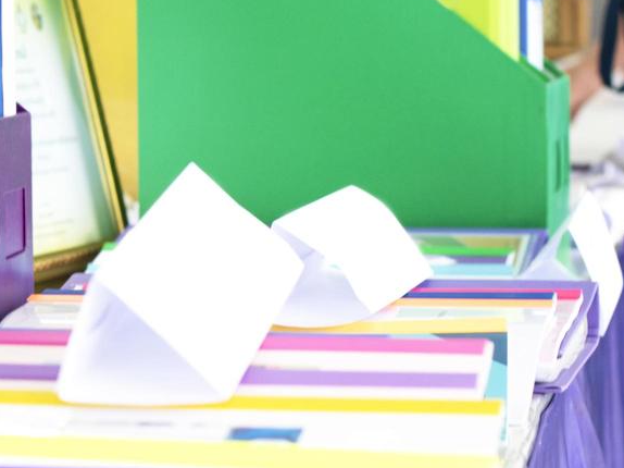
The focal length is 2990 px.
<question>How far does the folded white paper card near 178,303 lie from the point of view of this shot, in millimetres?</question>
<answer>About 1458 millimetres</answer>
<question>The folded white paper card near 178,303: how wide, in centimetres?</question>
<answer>About 8.5 centimetres</answer>
